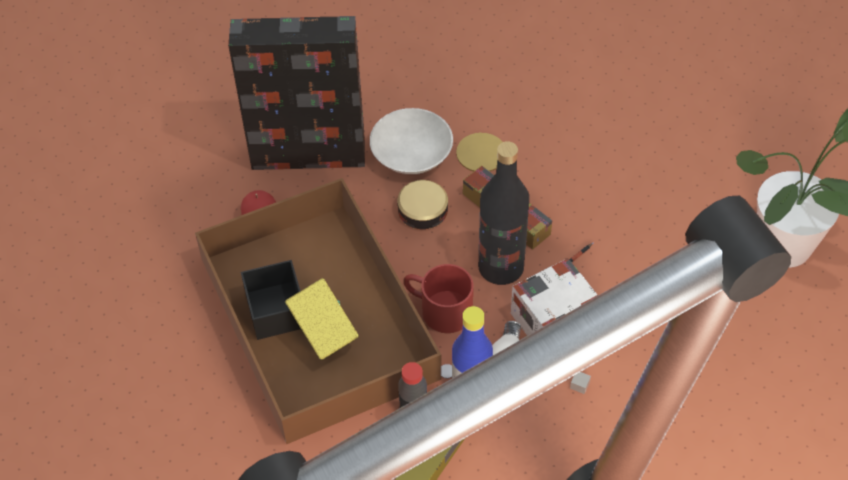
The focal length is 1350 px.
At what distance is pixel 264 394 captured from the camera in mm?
2082

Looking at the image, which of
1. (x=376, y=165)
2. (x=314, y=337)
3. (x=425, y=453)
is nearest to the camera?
(x=425, y=453)

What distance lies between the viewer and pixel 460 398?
136.1 centimetres

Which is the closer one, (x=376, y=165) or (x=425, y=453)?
(x=425, y=453)

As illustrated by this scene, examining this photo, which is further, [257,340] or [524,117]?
[524,117]

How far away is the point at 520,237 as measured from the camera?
211.6cm

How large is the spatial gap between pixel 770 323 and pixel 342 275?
694mm

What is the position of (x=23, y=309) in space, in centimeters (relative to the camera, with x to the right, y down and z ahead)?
(-65.0, 11.3, 219.2)

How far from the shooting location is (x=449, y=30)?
2.547 m

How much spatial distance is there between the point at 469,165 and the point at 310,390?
0.513 metres

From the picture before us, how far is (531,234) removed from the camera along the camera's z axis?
221.7 cm

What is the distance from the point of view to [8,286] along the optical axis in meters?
2.219

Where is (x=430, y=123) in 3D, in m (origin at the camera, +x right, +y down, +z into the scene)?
(0.011, -0.205, 2.380)

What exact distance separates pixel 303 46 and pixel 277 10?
50.3 centimetres

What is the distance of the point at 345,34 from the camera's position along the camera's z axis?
6.935ft

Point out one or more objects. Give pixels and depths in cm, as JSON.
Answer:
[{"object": "bin", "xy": [271, 298], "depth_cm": 219.0}, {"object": "can", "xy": [422, 204], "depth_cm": 226.2}]

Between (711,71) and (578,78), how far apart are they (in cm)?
24.5

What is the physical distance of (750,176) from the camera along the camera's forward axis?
2.331 m
